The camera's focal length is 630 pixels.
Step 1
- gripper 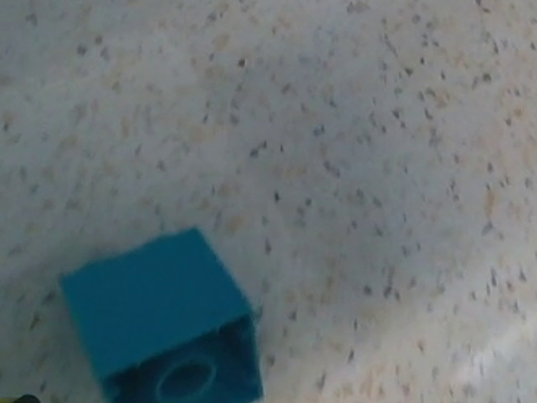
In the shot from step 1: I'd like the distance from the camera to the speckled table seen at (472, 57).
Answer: 18.7 cm
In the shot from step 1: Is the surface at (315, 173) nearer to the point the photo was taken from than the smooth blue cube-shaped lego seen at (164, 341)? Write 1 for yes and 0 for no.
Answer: 0
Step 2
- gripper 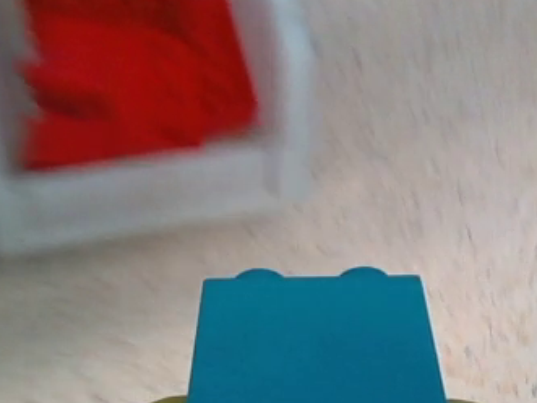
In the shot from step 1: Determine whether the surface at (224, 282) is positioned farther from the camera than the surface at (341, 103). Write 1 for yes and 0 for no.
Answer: 0
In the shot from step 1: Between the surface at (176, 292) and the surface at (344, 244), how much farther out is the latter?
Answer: 3.7 cm
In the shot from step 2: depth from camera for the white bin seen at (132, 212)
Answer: 23.9 cm
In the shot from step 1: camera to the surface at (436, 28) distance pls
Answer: 18.5 cm
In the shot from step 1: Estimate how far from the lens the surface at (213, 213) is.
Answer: 15.7 cm
